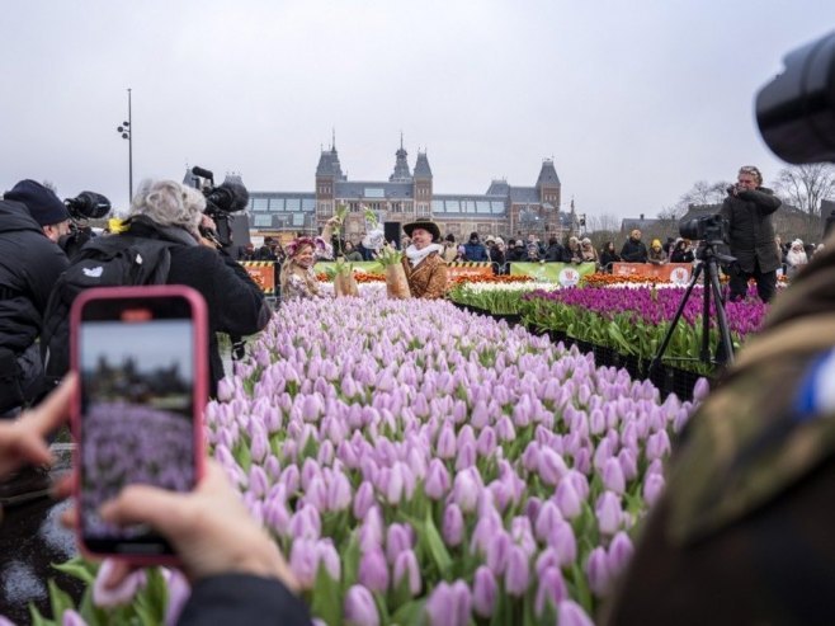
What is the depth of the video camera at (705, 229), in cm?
553.5
